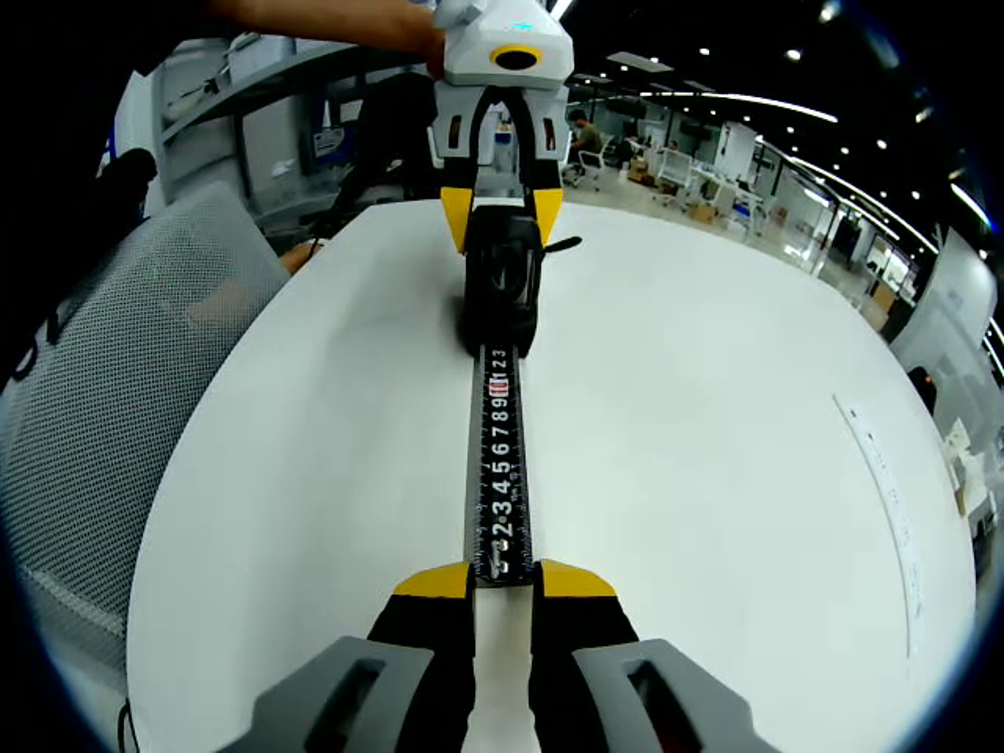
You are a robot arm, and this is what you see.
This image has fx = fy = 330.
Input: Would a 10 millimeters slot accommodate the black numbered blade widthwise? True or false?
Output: False.
